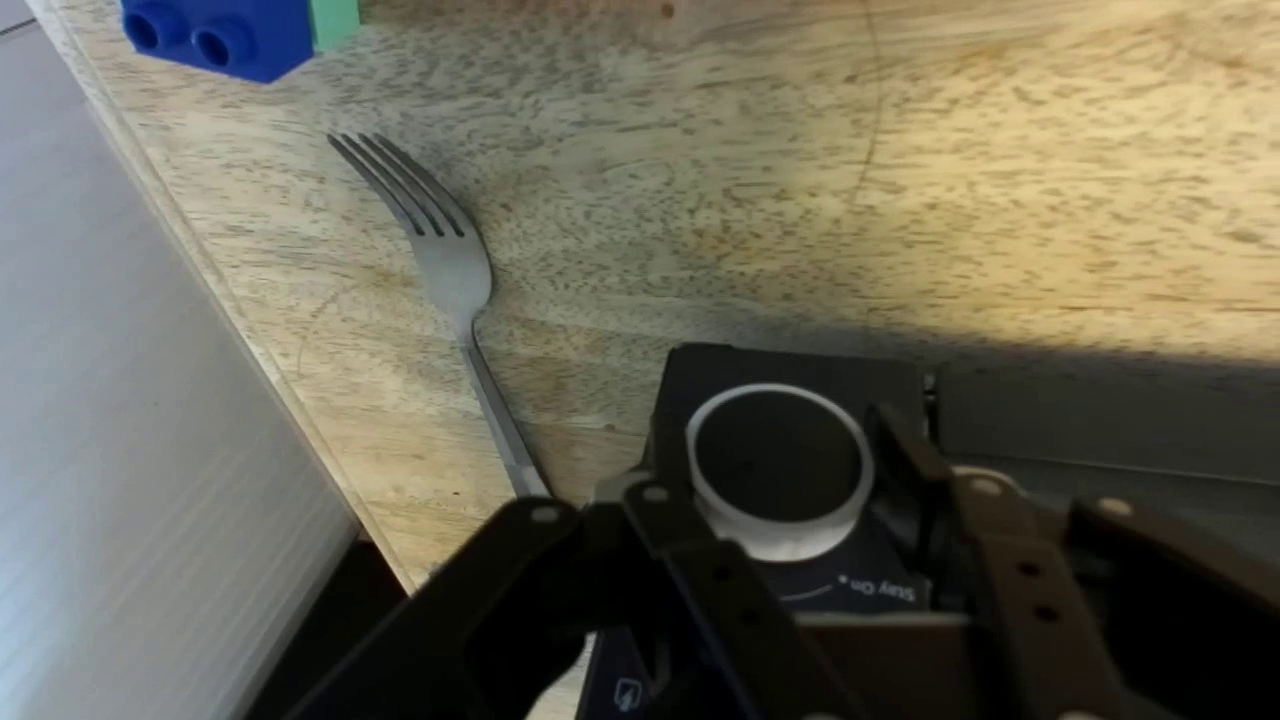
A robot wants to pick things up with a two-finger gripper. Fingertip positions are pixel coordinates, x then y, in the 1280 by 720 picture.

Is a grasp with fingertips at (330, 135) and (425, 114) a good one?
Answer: Yes

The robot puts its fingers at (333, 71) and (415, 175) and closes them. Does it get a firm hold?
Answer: No

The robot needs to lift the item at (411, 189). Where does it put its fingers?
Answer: [[330, 178], [483, 150]]

